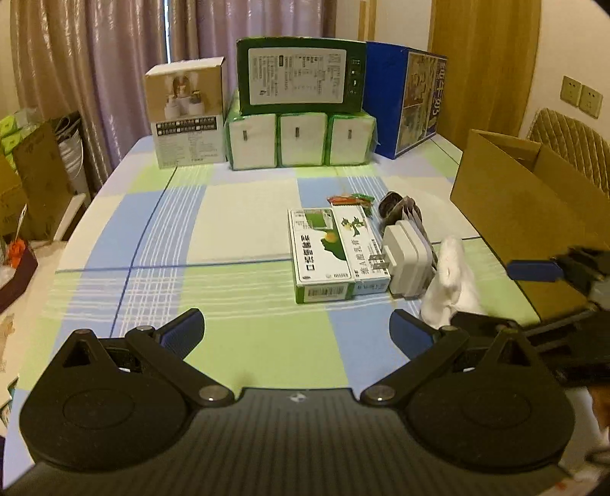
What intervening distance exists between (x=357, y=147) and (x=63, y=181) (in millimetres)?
1247

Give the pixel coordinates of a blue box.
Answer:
(403, 103)

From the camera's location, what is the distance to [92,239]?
1.083 feet

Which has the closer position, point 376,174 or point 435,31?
point 376,174

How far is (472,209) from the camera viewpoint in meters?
0.374

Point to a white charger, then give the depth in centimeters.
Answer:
[405,263], 25.0 centimeters

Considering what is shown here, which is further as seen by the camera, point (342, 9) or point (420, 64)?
point (342, 9)

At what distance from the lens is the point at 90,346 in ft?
0.227

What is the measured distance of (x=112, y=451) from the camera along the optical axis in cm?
3.5

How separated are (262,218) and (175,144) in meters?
0.235

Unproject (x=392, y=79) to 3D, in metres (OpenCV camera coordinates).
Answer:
(0.171, -0.296, 0.436)

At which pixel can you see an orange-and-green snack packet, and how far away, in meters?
[348, 200], 0.363 meters

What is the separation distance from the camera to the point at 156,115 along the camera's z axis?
0.409 metres

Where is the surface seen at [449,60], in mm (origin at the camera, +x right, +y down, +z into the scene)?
(419, -502, 583)

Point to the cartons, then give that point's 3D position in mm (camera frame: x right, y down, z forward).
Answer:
[323,256], at (26, 13, 284)

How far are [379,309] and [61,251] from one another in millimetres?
928

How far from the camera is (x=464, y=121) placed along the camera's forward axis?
0.719 metres

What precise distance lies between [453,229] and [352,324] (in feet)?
0.764

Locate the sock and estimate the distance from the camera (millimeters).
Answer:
[453, 282], 201 millimeters

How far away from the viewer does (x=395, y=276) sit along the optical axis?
0.881 ft

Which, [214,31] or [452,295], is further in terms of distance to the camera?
[214,31]

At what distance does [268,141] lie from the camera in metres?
0.446
